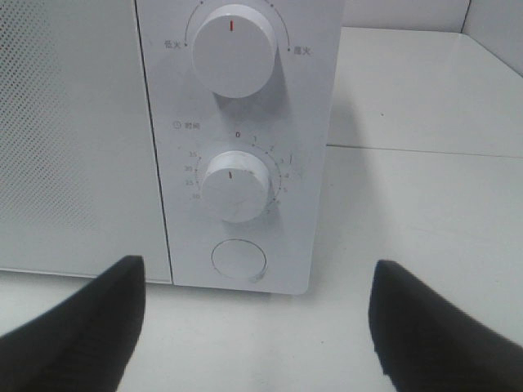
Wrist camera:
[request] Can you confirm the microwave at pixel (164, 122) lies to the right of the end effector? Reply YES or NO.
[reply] NO
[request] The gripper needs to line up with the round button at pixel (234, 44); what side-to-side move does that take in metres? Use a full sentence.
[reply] The left/right displacement of the round button at pixel (234, 44) relative to the tool tip is 0.010m to the left.
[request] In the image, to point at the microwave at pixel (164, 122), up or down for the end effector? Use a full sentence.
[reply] In this camera frame, the fingers aim at the microwave at pixel (164, 122) once they move up.
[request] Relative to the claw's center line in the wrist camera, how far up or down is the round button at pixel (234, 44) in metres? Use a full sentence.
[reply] The vertical component of the round button at pixel (234, 44)'s offset from the gripper axis, in the wrist image, is 0.064m up.
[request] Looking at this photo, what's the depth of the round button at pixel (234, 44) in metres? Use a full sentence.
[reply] Measured from the camera, the round button at pixel (234, 44) is 0.175m away.
